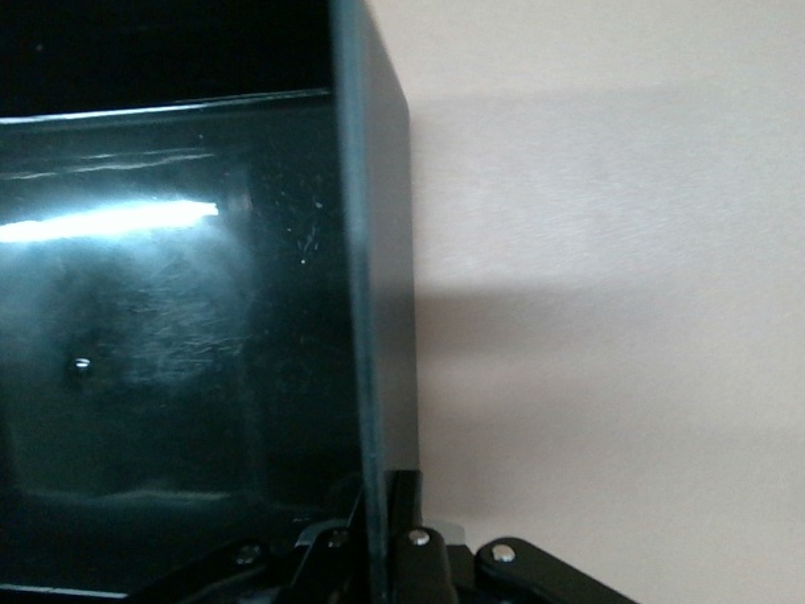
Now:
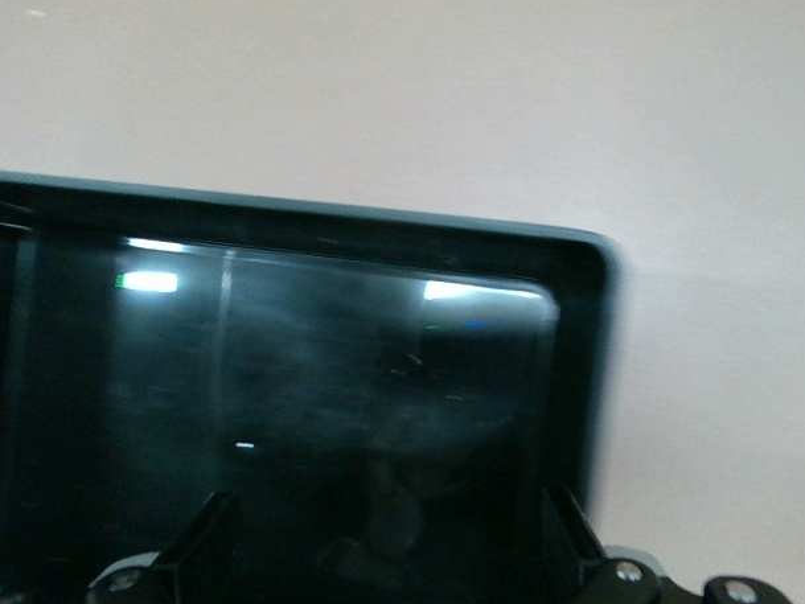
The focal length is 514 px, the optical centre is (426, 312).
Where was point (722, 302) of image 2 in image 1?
[714, 140]
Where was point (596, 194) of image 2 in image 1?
[549, 24]
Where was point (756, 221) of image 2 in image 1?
[750, 32]
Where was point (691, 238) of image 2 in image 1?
[671, 65]
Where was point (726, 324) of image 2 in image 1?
[720, 167]
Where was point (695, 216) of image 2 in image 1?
[674, 35]
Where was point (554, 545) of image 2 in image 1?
on the gripper
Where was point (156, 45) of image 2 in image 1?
out of view
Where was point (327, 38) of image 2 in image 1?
out of view
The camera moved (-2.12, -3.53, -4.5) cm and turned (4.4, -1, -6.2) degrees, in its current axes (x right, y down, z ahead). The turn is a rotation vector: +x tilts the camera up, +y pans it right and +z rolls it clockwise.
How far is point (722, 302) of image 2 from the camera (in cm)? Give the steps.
In image 1: (714, 140)
Lens distortion: small
With the camera's turn undone = (714, 140) rotated by (-4.4, 1, 6.2) degrees = (735, 213)
Parallax in y = 213 − 302 = -89 px
Pixels from centre = 213 − 312 = -99 px
Depth = (focal length × move down − pixels from centre × move ahead) ÷ parallax = (514 × (-3.53) − (-99) × (-4.5)) ÷ (-89) = (-1814.42 − 445.5) ÷ (-89) = -2259.92 ÷ (-89) = 25.4 cm
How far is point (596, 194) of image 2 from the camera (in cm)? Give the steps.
In image 1: (549, 24)
Lens distortion: small
With the camera's turn undone = (549, 24) rotated by (-4.4, 1, 6.2) degrees = (581, 87)
Parallax in y = 87 − 194 = -107 px
Pixels from centre = 87 − 312 = -225 px
Depth = (focal length × move down − pixels from centre × move ahead) ÷ parallax = (514 × (-3.53) − (-225) × (-4.5)) ÷ (-107) = (-1814.42 − 1012.5) ÷ (-107) = -2826.92 ÷ (-107) = 26.4 cm
